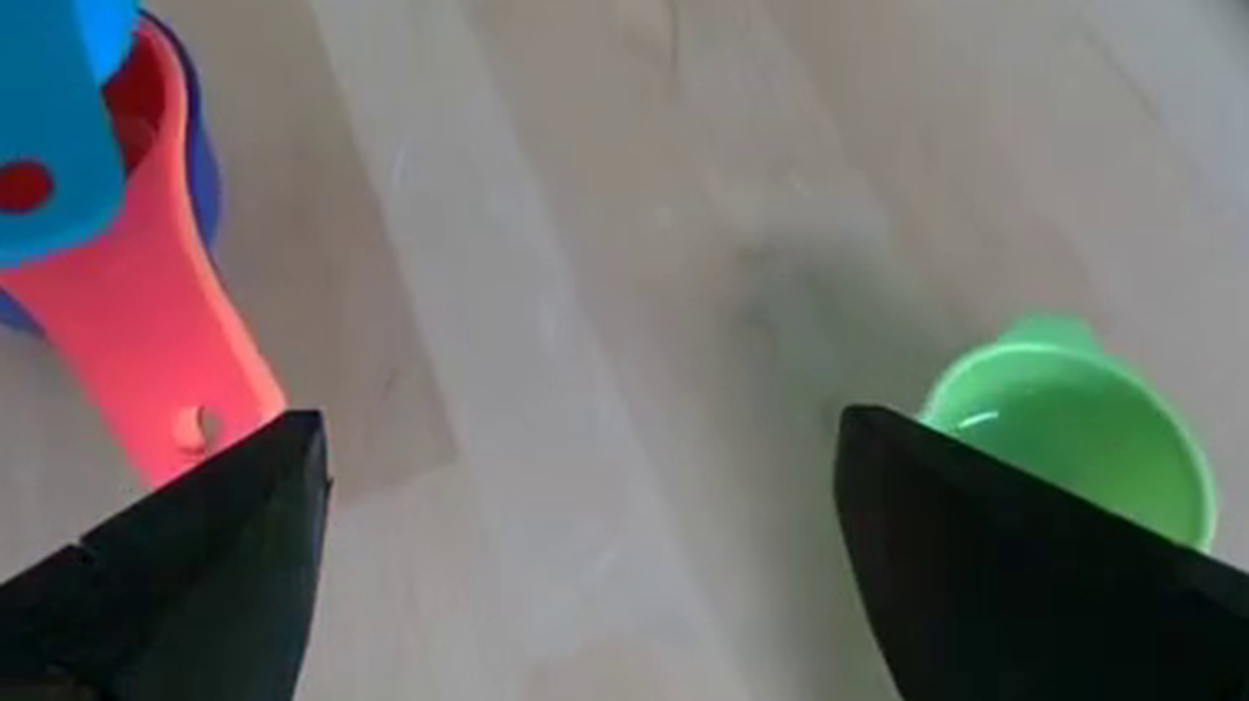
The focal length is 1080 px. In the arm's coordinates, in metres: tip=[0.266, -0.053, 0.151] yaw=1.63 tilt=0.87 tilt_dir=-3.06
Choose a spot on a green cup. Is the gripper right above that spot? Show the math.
Green cup: pixel (1039, 398)
Spot straight below the gripper: (536, 682)
Offset right in the image ≈ 0.122 m
Offset up in the image ≈ 0.061 m
Image right, in the arm's axes = (cos(yaw), sin(yaw)) = (cos(1.63), sin(1.63)) = (-0.059, 0.998)
Image up, in the arm's axes = (-sin(yaw), cos(yaw)) = (-0.998, -0.059)
Move = offset right × image right + offset up × image up = 0.122 × (-0.059, 0.998) + 0.061 × (-0.998, -0.059) = (-0.068, 0.118) m
Goal = tip + move = (0.266, -0.053) + (-0.068, 0.118) = (0.198, 0.065) m
Length of the move = √((-0.068)² + 0.118²) = 0.136 m
Lined up (within 0.02 m)? 0.136 ≥ 0.02, so no
